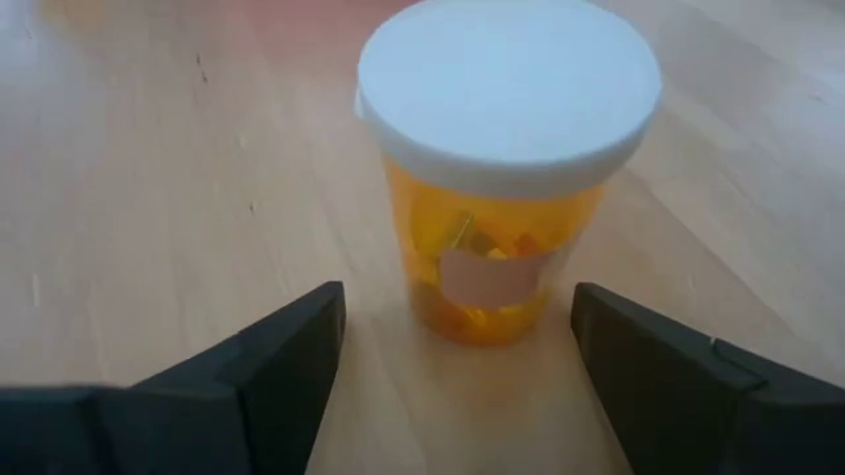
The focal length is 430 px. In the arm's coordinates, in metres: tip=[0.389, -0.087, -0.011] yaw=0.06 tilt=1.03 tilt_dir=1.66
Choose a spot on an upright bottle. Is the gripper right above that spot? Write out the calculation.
Upright bottle: pixel (506, 157)
Where the gripper would land: (462, 309)
Offset right in the picture ~ 0.004 m
Offset up in the picture ~ -0.012 m, ignoring height (the point only appears above the landing spot because of the viewpoint)
Picture right, in the arm's axes = (cos(yaw), sin(yaw)) = (cos(0.06), sin(0.06)) = (0.998, 0.060)
Picture up, in the arm's axes = (-sin(yaw), cos(yaw)) = (-0.060, 0.998)
Move = offset right * picture right + offset up * picture up = 0.004 * (0.998, 0.060) + (-0.012) * (-0.060, 0.998) = (0.005, -0.012) m
Goal = tip + move = (0.389, -0.087) + (0.005, -0.012) = (0.394, -0.099) m
Distance to move = sqrt(0.005**2 + (-0.012)**2) = 0.013 m
Lined up (within 0.02 m)? 0.013 < 0.02, so yes
